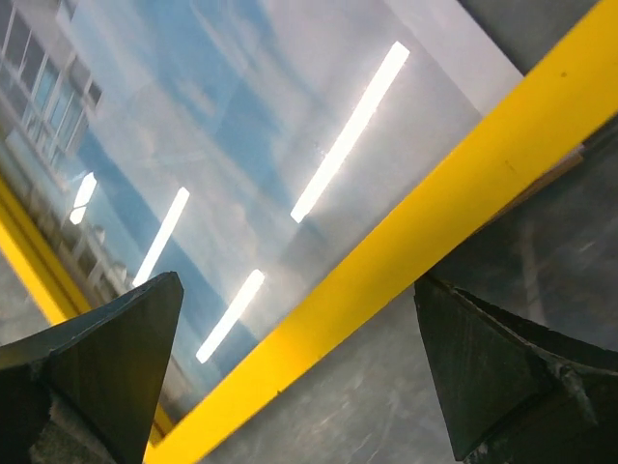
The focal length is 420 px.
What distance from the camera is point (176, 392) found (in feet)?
0.801

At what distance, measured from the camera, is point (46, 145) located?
25.3 cm

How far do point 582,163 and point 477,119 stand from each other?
3.1 cm

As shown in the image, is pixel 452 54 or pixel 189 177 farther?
pixel 189 177

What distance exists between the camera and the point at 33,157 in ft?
0.869

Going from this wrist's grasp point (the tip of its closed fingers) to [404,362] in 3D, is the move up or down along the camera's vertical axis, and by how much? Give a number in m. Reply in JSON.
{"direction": "down", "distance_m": 0.035}

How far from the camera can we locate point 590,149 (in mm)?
116

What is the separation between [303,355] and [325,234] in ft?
0.157

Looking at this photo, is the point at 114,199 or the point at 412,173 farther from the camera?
the point at 114,199

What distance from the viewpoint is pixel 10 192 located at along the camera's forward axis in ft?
0.952

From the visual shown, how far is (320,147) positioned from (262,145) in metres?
0.027

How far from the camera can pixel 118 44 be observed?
7.86 inches

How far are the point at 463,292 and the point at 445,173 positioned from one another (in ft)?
0.113

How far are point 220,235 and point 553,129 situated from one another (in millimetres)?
140

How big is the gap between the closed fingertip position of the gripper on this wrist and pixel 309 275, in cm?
2.6

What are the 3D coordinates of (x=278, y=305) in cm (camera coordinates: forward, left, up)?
(18.8, 1.4, -3.3)

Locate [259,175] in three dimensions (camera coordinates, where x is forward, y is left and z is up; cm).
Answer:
(17.5, 2.1, 2.4)

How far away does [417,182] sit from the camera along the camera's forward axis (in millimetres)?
141

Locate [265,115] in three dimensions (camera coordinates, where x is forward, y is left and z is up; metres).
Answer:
(0.166, 0.017, 0.046)

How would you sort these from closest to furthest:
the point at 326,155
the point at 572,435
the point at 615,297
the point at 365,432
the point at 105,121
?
the point at 572,435 → the point at 615,297 → the point at 326,155 → the point at 365,432 → the point at 105,121

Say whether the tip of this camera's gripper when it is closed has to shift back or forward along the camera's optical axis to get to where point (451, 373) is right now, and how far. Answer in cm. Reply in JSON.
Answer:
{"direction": "back", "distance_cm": 3.4}

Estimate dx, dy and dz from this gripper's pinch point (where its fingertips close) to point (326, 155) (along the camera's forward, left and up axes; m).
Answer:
(0.007, -0.011, 0.046)

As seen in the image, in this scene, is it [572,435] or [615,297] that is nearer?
[572,435]

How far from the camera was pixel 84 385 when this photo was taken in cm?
8.2

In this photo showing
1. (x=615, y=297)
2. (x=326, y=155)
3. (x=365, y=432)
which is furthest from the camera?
(x=365, y=432)

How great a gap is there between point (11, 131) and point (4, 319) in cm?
20.1

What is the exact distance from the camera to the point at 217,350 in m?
0.217
